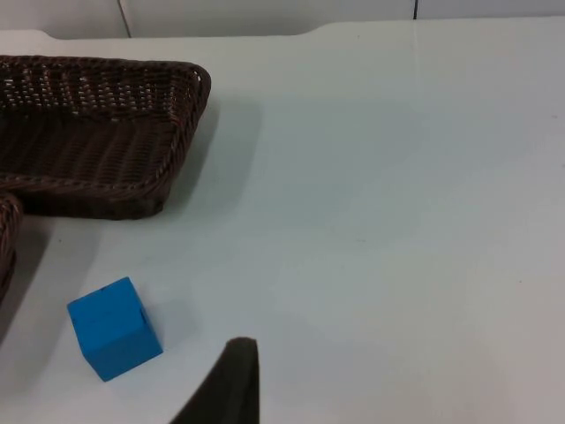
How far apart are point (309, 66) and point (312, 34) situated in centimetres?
7.0

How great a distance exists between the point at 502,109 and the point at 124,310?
441 millimetres

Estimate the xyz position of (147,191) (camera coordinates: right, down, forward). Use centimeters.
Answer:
(-11.5, -3.1, 46.4)

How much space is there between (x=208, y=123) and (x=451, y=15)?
35.1cm

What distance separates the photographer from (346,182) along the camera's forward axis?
1.748 feet

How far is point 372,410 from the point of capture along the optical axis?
0.388 m

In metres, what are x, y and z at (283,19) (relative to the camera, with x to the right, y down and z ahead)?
(0.003, -0.279, 0.726)

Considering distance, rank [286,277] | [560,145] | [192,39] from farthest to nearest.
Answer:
[192,39] → [560,145] → [286,277]

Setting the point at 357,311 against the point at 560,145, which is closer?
the point at 357,311

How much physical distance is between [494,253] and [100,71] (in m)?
0.436

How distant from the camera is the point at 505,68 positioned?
628 mm

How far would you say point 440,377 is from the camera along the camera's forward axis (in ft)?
1.310

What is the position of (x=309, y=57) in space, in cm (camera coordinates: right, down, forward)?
(3.5, -21.2, 67.3)

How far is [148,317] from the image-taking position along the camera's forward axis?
45.1 centimetres

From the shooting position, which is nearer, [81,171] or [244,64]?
[81,171]

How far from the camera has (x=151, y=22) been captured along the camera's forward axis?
746 millimetres

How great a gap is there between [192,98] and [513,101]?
34.4 cm

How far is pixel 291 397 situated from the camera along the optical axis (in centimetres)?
39.8

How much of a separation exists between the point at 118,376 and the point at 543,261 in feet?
1.176

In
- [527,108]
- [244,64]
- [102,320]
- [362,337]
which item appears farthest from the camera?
[244,64]

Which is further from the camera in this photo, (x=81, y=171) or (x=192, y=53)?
(x=192, y=53)

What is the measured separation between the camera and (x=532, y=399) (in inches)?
15.10

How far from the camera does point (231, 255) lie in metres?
0.486
